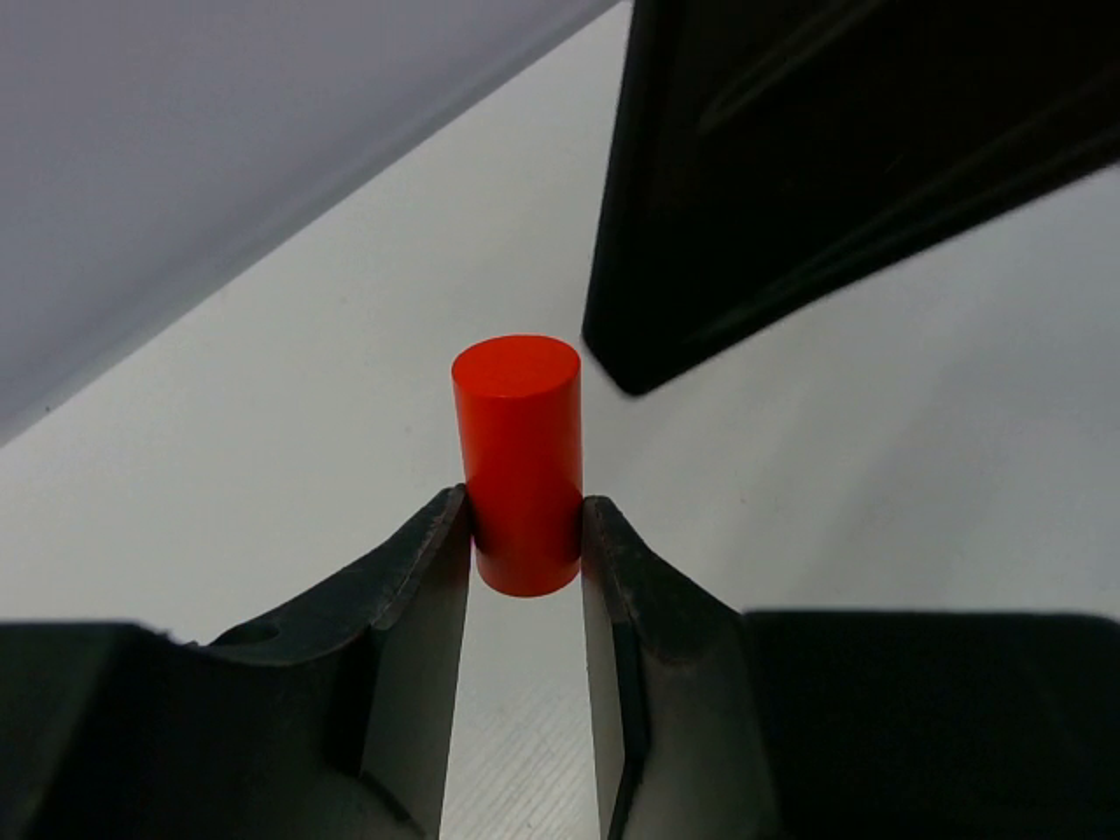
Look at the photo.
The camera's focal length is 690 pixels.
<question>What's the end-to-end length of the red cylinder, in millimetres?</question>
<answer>53</answer>
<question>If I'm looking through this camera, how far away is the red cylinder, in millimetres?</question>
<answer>121</answer>
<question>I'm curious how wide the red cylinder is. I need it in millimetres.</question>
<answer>21</answer>
